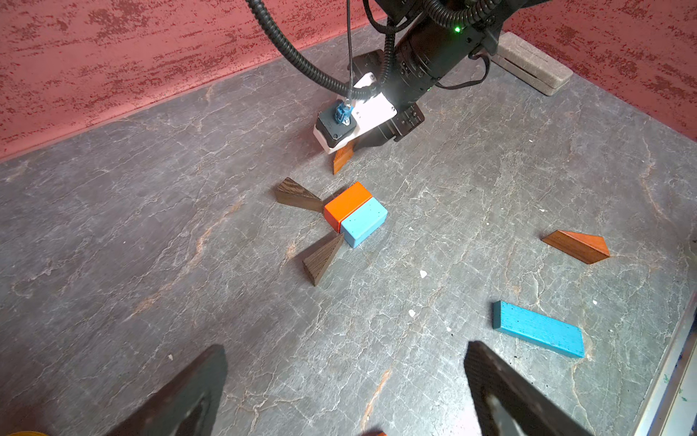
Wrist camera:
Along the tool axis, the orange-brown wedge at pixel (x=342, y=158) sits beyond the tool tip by 30.1 cm.
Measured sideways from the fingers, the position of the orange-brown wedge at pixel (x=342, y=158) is 0.6 cm to the left.
